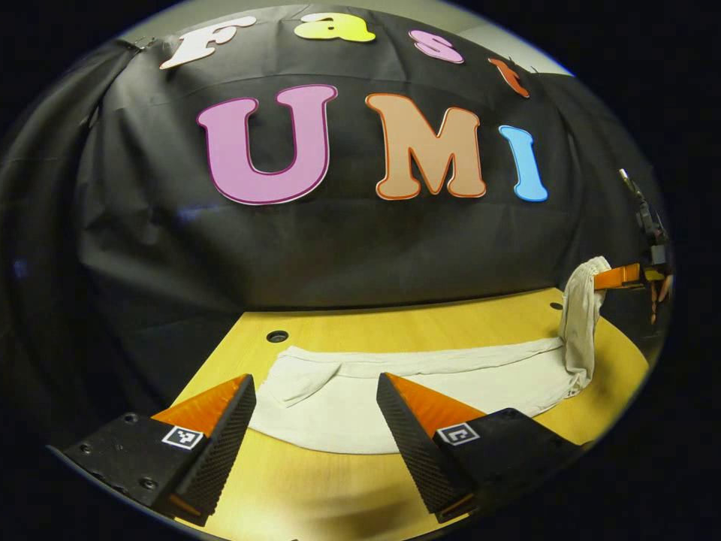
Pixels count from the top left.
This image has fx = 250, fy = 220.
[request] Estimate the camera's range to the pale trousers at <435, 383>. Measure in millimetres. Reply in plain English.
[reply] It's 396 millimeters away.
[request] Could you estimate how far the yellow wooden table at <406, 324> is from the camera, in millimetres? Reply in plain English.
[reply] Approximately 600 millimeters.
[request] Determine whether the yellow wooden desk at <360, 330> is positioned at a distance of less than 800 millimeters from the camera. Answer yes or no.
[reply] Yes.
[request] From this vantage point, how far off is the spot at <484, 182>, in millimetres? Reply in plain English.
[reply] 569 millimeters from the camera.
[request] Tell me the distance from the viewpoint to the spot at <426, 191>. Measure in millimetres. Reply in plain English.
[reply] The camera is 553 millimeters from the spot at <426, 191>.
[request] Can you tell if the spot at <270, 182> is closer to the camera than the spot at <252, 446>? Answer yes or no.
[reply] No.
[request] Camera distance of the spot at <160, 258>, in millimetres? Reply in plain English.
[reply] 460 millimeters from the camera.
